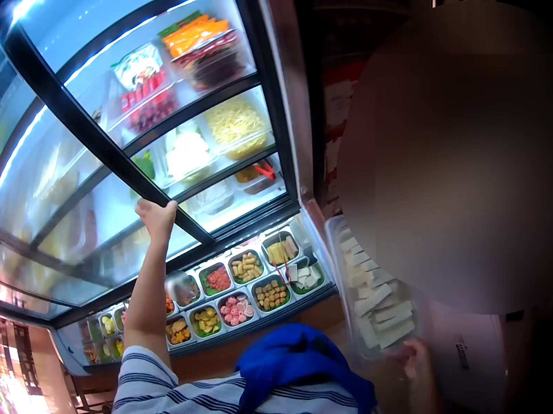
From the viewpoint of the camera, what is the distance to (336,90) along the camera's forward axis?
51.9 cm

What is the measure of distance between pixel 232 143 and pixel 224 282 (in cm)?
69.1

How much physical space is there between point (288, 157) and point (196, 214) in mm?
410

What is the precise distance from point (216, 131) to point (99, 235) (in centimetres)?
54.9

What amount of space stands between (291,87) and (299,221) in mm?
652

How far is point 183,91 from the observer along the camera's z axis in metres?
0.41

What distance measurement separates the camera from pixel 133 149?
0.36 meters

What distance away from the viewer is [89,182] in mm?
351

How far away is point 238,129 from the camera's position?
545 millimetres

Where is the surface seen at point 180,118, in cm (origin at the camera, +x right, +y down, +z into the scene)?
(-19.9, -19.2, 39.2)

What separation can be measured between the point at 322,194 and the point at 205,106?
564mm

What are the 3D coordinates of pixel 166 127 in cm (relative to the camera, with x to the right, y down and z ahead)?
(-22.9, -17.3, 38.5)

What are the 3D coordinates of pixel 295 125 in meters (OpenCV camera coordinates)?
(0.045, -0.181, 0.449)

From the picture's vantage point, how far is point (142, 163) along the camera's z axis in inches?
21.11

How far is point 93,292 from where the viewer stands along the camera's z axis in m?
0.66

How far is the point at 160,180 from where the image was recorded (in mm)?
489

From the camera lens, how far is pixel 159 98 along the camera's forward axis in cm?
34.4
